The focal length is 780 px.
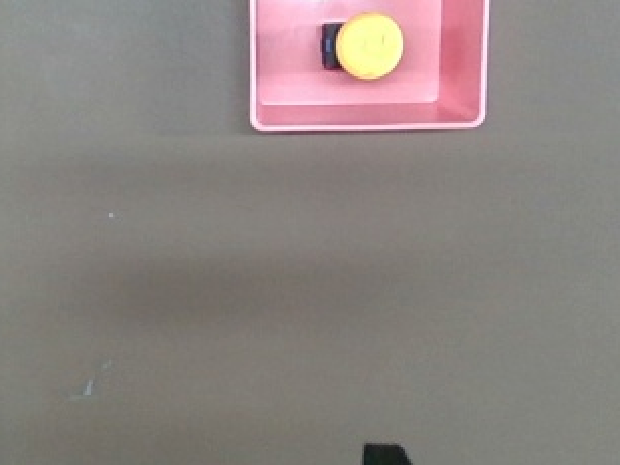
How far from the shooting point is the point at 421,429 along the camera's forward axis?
0.62m

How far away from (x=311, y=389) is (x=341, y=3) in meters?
0.28

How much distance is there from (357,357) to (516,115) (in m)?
0.21

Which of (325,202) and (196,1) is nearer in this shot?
(196,1)

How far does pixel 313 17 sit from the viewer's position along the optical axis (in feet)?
1.75

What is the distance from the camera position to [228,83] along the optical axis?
53.7 cm

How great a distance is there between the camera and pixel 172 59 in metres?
0.53

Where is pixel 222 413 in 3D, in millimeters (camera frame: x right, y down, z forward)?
(-67, 137, 597)

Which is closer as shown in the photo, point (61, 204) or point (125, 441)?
point (61, 204)

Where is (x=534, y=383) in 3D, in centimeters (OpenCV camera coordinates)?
(16.5, 11.2, 62.4)

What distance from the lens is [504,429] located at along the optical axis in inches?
24.80

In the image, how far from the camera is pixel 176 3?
51.9 cm

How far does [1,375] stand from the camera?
0.57 meters

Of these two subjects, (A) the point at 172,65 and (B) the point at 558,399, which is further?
(B) the point at 558,399

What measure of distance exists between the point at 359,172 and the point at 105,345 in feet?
0.74

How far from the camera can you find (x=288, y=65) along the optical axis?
0.54 meters

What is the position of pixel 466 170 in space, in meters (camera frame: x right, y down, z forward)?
(0.109, -0.045, 0.576)

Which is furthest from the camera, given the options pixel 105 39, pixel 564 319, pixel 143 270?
pixel 564 319

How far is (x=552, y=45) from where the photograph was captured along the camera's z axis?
1.844 feet

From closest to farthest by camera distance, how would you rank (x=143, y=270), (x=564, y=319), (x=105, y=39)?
(x=105, y=39)
(x=143, y=270)
(x=564, y=319)

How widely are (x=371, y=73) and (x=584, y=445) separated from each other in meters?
0.35

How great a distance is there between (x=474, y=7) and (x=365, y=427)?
1.043 ft

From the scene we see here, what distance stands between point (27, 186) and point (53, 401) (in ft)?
0.55
